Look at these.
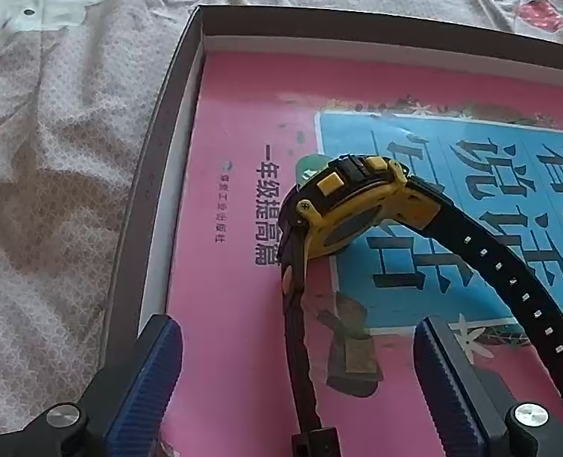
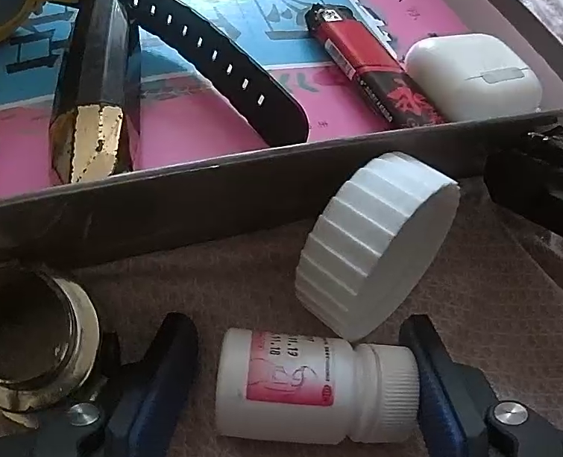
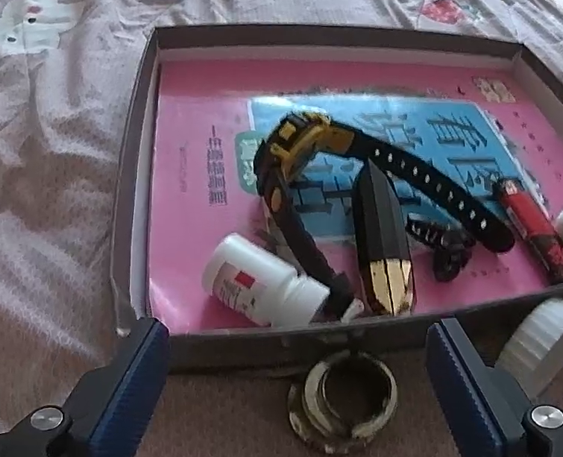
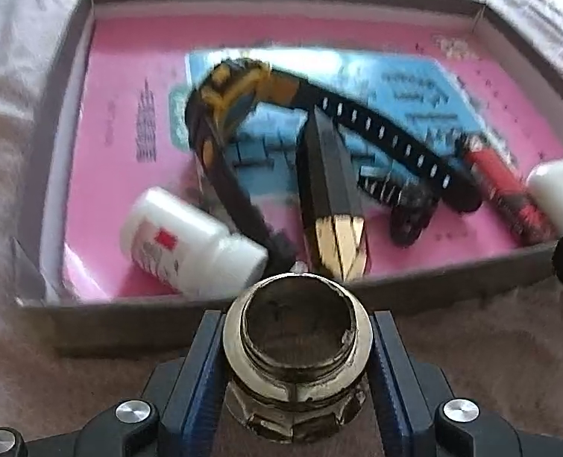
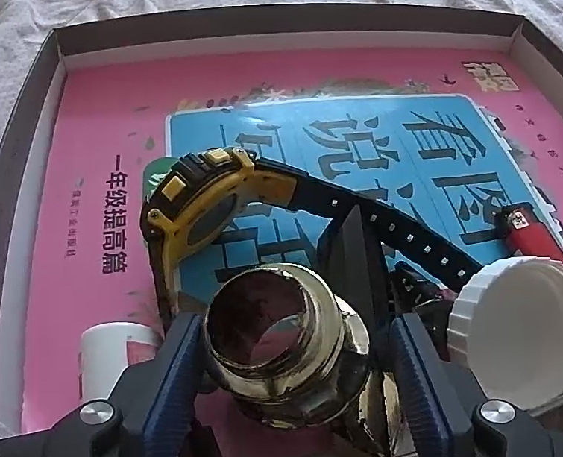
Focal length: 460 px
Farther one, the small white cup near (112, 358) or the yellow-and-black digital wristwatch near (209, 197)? The yellow-and-black digital wristwatch sits farther back.
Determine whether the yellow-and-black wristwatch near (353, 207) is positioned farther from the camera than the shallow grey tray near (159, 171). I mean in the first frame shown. no
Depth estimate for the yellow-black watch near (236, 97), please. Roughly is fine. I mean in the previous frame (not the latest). I'd estimate 7 inches.
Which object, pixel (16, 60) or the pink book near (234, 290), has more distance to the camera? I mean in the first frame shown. pixel (16, 60)
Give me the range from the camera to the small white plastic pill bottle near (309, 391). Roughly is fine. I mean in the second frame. About 4 inches.
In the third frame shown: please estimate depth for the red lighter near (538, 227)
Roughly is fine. Maybe 9 inches.
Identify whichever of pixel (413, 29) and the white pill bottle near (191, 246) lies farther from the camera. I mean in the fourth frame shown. It would be pixel (413, 29).
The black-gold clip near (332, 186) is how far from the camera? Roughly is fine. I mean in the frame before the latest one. 7 inches, roughly.
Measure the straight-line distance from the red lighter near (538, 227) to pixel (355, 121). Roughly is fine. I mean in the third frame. I get 5 inches.
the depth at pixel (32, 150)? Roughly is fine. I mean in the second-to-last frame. 6 inches.
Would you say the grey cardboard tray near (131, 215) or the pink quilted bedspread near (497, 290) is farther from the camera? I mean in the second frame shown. The pink quilted bedspread, I'd say.
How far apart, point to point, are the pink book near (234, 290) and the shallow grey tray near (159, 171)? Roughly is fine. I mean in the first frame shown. Around 2 inches.
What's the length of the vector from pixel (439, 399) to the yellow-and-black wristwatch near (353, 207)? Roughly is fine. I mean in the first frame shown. Close to 3 inches.
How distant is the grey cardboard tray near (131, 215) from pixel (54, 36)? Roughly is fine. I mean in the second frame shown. Roughly 4 inches.
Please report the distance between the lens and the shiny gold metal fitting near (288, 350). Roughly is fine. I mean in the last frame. Around 4 inches.
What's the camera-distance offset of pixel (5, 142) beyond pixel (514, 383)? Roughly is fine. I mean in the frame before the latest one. 1 inch farther.
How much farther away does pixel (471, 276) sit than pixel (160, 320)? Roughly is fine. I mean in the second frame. That's about 1 inch.
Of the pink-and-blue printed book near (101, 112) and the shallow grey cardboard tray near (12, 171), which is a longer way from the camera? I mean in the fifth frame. The pink-and-blue printed book is the more distant one.
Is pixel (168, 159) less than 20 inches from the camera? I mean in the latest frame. yes
